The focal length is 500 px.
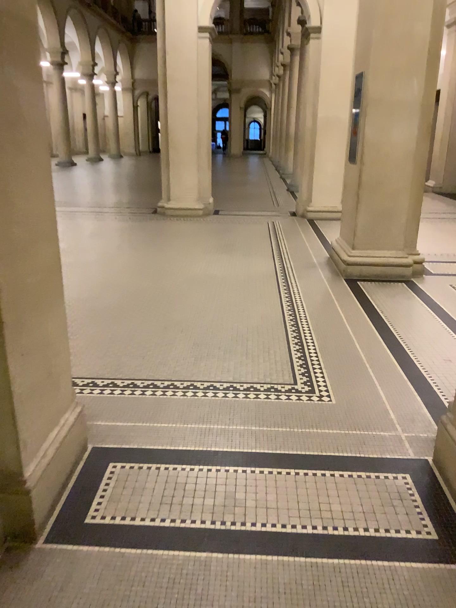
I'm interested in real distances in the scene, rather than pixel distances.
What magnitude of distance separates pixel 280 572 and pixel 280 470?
567 mm

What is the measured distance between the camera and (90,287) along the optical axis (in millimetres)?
4887

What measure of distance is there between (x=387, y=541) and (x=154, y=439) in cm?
118

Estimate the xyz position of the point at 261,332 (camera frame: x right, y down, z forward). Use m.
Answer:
(0.26, 0.27, 3.88)

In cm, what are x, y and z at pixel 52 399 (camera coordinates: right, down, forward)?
(-73, 43, 212)

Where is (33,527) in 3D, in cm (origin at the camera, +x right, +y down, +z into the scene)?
(-73, 86, 189)

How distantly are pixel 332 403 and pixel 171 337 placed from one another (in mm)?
1397

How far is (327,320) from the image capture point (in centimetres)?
412

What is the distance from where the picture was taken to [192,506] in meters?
2.09

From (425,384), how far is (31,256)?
2400 millimetres

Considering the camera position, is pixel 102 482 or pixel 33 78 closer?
pixel 33 78

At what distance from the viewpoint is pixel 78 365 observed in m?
3.31

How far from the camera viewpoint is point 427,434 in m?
2.57

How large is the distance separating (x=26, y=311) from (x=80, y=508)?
0.85 meters

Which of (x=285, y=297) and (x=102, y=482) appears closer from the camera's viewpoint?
(x=102, y=482)

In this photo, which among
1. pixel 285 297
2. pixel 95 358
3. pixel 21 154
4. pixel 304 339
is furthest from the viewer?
pixel 285 297

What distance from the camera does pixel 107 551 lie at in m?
1.85

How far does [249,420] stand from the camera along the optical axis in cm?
271

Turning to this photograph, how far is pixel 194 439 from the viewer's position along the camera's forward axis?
2.54 metres

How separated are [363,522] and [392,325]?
7.57 ft

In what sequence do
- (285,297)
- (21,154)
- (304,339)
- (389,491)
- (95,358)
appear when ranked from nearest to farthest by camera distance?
(21,154) < (389,491) < (95,358) < (304,339) < (285,297)

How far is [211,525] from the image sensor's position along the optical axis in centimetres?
198

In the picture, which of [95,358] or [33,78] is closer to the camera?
[33,78]
